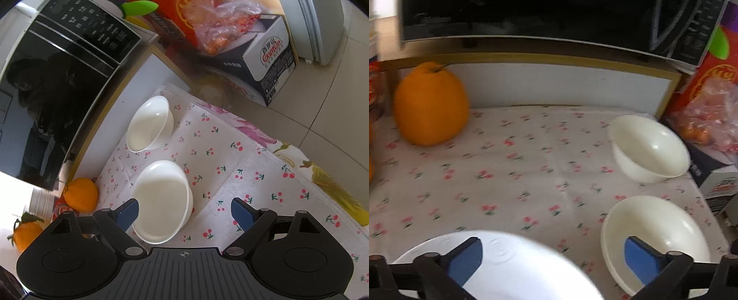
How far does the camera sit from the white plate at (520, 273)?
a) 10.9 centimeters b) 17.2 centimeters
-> b
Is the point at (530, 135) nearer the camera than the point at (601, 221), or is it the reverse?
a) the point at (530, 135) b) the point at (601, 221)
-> b
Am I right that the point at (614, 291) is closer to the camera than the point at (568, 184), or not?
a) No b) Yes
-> b
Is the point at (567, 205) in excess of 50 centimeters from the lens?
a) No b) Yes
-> a
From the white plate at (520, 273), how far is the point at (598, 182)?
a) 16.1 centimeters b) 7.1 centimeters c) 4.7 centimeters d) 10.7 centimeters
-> a
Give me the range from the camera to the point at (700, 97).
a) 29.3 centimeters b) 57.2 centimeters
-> b
